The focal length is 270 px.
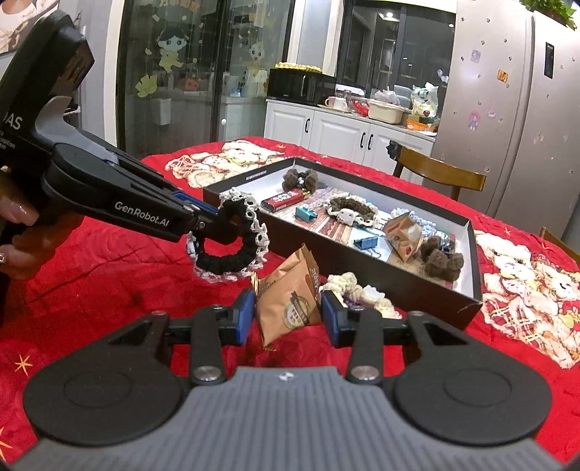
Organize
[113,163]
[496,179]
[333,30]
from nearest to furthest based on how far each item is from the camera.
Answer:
[113,163] < [496,179] < [333,30]

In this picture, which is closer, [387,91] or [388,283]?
[388,283]

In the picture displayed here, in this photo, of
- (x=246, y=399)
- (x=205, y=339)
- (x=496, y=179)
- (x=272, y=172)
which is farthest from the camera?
(x=496, y=179)

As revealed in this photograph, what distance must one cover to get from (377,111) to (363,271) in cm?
177.3

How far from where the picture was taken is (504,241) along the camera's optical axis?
375 millimetres

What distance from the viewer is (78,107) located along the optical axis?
3.308 ft

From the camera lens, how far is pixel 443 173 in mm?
990

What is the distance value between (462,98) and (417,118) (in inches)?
25.15

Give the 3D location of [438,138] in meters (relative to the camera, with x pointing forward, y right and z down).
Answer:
(1.173, 0.774, -0.472)

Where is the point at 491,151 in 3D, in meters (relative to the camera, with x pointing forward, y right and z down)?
(1.020, 1.015, -0.390)

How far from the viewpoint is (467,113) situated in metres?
1.026

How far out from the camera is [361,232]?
0.336 m

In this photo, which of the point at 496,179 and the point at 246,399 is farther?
the point at 496,179

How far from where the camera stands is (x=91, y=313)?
174mm

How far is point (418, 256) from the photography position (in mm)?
297

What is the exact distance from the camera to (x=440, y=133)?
1153 mm

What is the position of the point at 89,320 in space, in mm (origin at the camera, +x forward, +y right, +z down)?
(167, -161, 74)

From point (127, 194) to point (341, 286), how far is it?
17.2 cm

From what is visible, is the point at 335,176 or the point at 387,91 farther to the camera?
the point at 387,91

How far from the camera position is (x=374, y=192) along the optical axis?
415 millimetres

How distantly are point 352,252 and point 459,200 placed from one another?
131.5 cm

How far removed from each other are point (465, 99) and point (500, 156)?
33.0cm

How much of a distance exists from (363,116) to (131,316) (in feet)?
6.311
